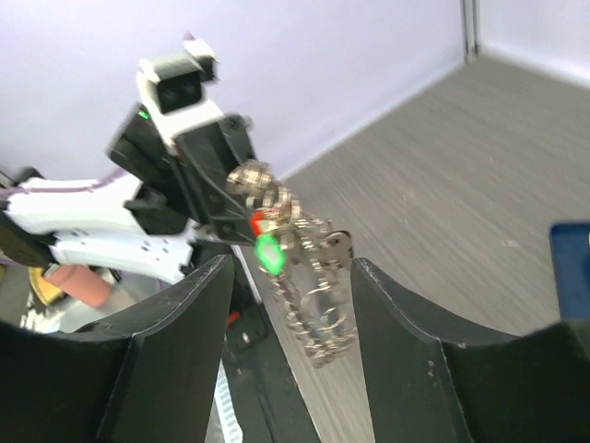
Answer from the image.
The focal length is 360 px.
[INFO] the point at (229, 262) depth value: 14 centimeters.
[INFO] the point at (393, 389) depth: 8 centimeters.
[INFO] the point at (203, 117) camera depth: 31 centimeters.
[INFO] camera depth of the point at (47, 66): 60 centimeters.
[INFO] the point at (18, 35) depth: 57 centimeters.
